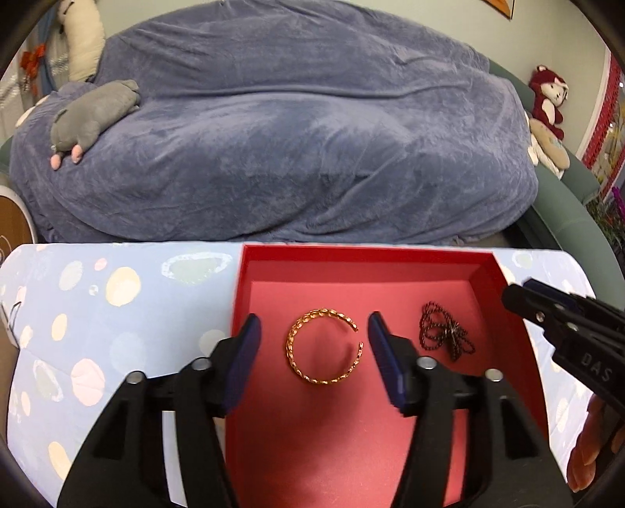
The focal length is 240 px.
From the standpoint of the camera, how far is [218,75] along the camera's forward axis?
688mm

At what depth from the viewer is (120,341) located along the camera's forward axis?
0.15 m

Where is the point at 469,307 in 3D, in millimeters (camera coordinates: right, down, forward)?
(164, 56, 209)

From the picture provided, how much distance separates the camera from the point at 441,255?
0.20m

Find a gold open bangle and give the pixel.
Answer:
(323, 346)

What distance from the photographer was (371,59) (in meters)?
0.71

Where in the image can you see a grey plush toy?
[94,113]

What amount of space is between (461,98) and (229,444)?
4.022 ft

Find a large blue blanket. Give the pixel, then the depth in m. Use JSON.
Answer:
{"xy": [297, 129], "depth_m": 0.556}

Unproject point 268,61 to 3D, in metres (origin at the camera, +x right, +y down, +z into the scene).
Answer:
(-0.166, -0.729, 0.683)

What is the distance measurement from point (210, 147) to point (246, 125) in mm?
110

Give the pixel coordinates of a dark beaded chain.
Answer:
[445, 334]

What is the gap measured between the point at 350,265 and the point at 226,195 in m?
0.50

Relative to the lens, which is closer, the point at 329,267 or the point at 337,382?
the point at 337,382

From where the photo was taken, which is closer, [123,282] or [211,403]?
[211,403]

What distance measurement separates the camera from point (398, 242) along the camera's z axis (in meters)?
0.81

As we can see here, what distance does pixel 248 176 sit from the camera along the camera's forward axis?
56.6cm

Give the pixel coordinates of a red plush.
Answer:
(549, 98)

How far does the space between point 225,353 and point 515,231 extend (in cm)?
126.5

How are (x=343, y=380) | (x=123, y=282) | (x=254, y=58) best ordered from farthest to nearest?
(x=254, y=58)
(x=123, y=282)
(x=343, y=380)

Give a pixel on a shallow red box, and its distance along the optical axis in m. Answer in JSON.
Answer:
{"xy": [352, 254], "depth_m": 0.189}

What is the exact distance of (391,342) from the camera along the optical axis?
92mm

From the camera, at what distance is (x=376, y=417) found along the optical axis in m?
0.14
